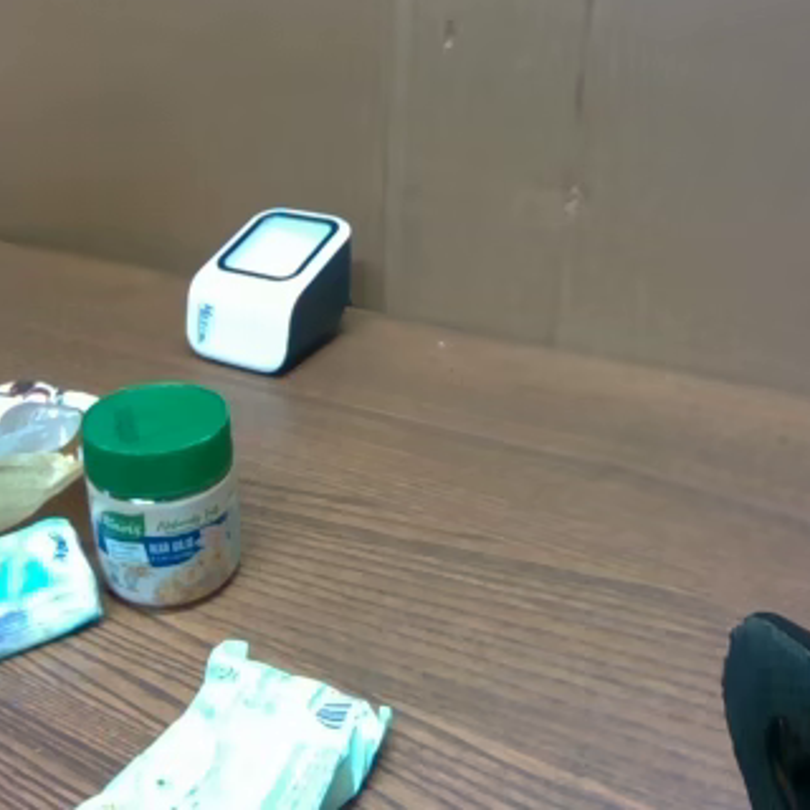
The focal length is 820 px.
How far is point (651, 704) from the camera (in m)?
0.323
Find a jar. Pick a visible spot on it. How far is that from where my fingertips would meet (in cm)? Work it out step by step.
Where the fingertips would meet: at (332, 653), depth ≈ 9.5 cm
Jar: at (158, 451), depth ≈ 33.9 cm
Forward = object depth - fingertip depth = 33.9 - 9.5 = 24.4 cm
Right of the fingertips ≈ -7.2 cm
Down from the fingertips ≈ 0.7 cm
Straight-line distance = sqrt(forward^2 + right^2 + down^2) = sqrt(24.4^2 + (-7.2)^2 + 0.7^2) = 25.4 cm
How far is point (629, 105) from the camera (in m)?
0.552
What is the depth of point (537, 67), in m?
0.572
